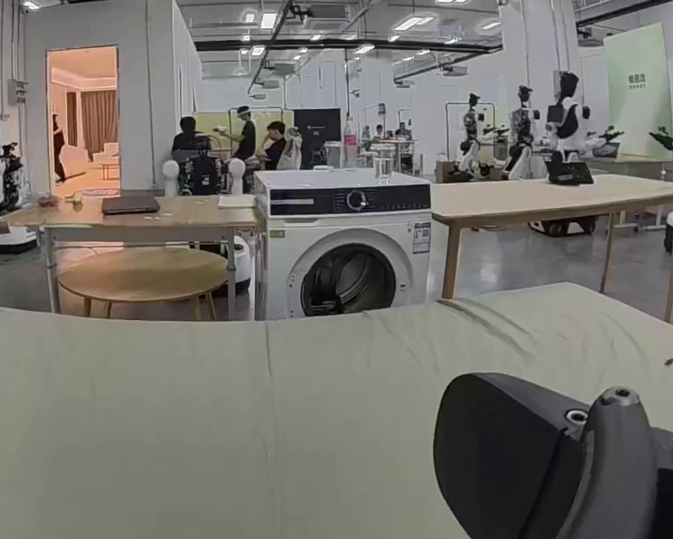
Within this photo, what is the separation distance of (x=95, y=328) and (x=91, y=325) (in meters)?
0.015

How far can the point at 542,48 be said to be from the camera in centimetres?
584.3

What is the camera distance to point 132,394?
71.6 centimetres

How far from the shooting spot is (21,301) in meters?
2.245

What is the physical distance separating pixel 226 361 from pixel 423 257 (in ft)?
3.049

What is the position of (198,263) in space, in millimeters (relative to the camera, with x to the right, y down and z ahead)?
(-627, -19, 1962)

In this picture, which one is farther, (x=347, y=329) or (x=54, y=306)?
(x=54, y=306)

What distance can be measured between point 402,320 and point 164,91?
18.696 feet

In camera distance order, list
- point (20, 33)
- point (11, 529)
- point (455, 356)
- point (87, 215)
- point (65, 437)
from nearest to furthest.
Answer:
point (11, 529) < point (65, 437) < point (455, 356) < point (87, 215) < point (20, 33)

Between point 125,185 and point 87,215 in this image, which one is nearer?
point 87,215

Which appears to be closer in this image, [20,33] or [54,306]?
[54,306]

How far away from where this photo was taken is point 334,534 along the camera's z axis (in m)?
0.493

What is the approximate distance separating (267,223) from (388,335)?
1.962 feet

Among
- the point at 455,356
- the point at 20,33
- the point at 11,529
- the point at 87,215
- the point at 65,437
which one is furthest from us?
the point at 20,33

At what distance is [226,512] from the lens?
0.505 meters

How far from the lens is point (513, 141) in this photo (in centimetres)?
544.2

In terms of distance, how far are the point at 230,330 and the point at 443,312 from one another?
1.776ft

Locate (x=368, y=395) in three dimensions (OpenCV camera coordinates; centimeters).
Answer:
(6.7, 22.7, 80.1)

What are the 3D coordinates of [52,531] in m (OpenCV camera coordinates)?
(-0.289, 0.335, 0.397)

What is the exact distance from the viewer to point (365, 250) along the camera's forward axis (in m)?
1.573

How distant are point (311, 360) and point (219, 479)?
385 millimetres

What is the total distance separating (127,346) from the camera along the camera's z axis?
885 millimetres

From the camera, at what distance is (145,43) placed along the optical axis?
5.210 m
